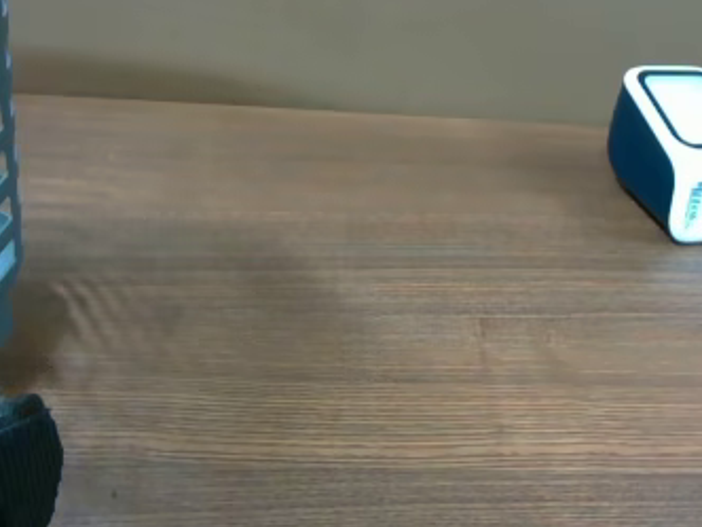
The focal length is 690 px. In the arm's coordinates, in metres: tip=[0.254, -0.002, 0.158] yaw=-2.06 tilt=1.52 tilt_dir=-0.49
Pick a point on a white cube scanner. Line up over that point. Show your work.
White cube scanner: pixel (694, 157)
Where the gripper would land: below the picture
Gap right in the picture ≈ 0.206 m
Gap up in the picture ≈ 0.347 m
Picture right, in the arm's axes = (cos(yaw), sin(yaw)) = (cos(-2.06), sin(-2.06)) = (-0.470, -0.883)
Picture up, in the arm's axes = (-sin(yaw), cos(yaw)) = (0.883, -0.470)
Move = gap right × picture right + gap up × picture up = 0.206 × (-0.470, -0.883) + 0.347 × (0.883, -0.470) = (0.210, -0.345) m
New position = tip + move = (0.254, -0.002) + (0.210, -0.345) = (0.464, -0.347) m
Distance to move = √(0.210² + (-0.345)²) = 0.404 m
Lined up already (within 0.02 m)? 0.404 ≥ 0.02, so no
